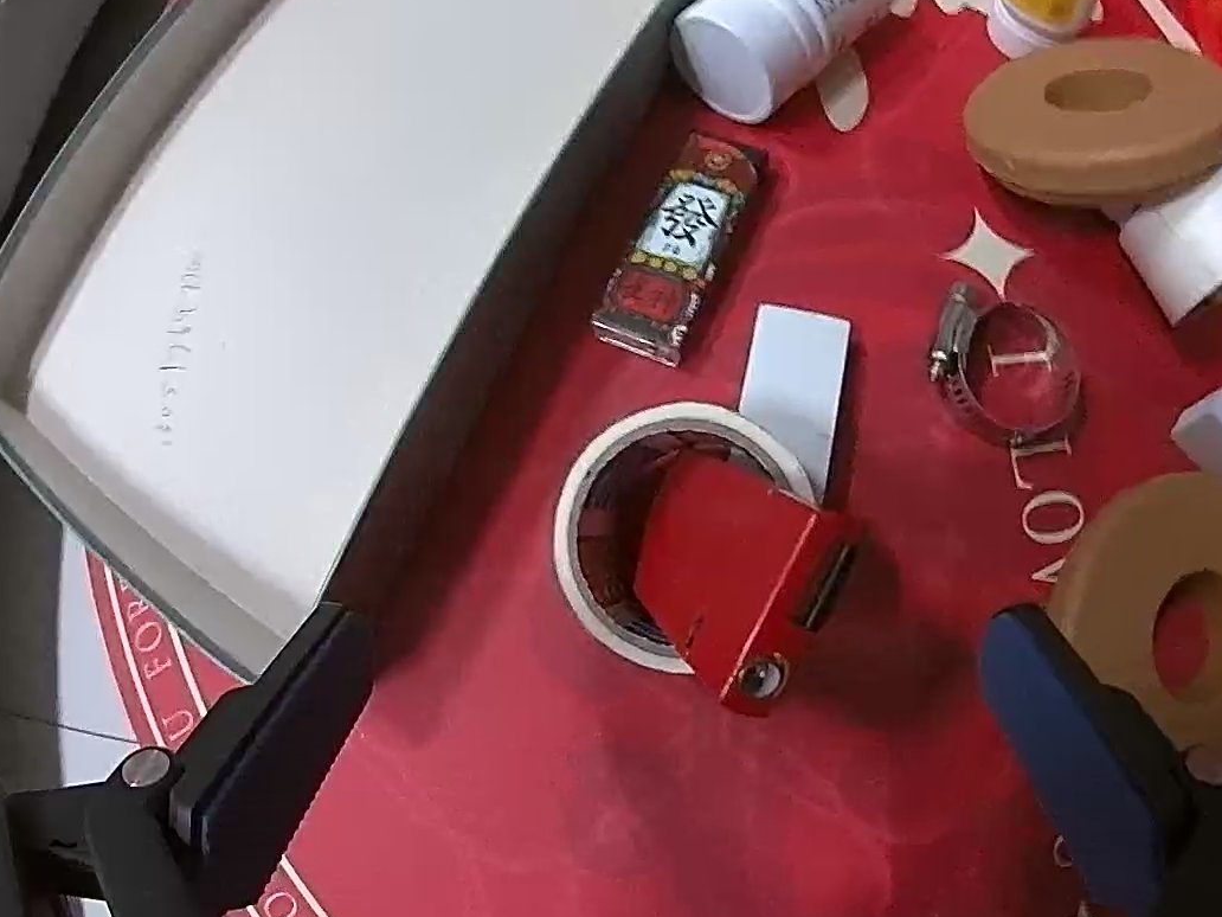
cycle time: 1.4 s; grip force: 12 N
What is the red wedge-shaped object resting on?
A pale-rimmed ring, like a roll of tape.
How wide is the mahjong-print box located at column 682, row 248 from the gripper's point of view?
2.3cm.
Report the depth value at the mahjong-print box located at column 682, row 248.
18.4cm.
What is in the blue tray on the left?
The tray isn't blue; it's white inside, and it looks empty.
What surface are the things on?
They are on a red surface printed with pale letters and shapes.
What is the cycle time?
1.4 s
